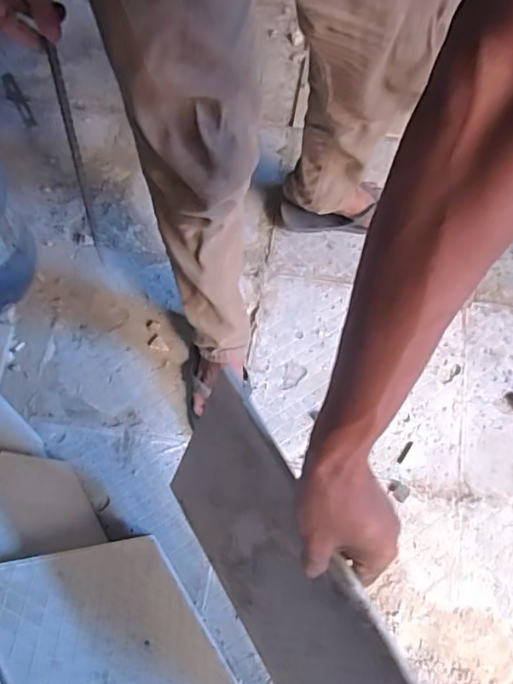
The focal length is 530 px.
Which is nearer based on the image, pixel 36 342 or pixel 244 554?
pixel 244 554

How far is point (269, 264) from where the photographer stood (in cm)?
112.0

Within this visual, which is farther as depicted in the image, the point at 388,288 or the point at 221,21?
the point at 221,21

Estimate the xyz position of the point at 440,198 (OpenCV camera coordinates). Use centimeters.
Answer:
(9.4, -7.1, 31.6)

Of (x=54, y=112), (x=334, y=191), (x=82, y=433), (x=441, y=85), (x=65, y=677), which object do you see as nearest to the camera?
(x=441, y=85)

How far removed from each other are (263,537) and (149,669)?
25.6 centimetres

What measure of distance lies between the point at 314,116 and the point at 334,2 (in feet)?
0.933

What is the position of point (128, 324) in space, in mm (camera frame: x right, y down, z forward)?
(-259, -28, 1047)

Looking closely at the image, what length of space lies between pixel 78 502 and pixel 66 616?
0.278m

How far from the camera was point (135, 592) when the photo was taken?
0.677 metres

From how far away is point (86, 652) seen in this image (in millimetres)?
531

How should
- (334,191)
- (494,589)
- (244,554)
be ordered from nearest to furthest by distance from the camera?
(244,554) → (494,589) → (334,191)

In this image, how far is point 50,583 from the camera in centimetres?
56.7

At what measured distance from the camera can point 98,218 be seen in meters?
1.140

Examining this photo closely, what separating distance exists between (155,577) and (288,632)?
274mm

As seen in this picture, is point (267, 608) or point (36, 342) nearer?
point (267, 608)

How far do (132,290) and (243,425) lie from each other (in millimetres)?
678

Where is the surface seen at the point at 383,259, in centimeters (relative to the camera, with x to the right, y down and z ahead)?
(7.3, -4.5, 34.5)

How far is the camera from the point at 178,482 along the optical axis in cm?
74.0

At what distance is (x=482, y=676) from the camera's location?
2.483ft

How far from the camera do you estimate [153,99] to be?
53.3 centimetres

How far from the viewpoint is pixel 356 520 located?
376mm

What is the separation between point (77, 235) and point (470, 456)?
0.869 m
